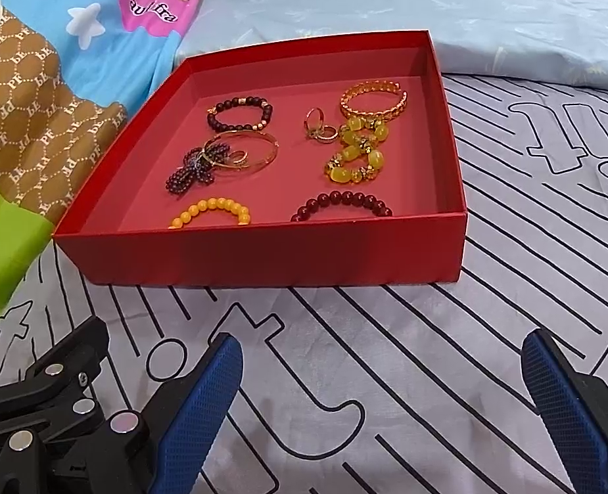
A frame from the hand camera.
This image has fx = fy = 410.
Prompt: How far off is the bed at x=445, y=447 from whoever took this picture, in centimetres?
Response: 14.9

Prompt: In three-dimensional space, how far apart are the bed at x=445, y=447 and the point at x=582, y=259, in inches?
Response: 5.1

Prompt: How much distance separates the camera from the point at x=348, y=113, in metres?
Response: 0.318

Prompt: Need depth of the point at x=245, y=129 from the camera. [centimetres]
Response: 32.8

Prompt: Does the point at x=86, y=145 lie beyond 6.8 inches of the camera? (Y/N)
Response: Y

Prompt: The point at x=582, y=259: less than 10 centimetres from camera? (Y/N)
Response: N

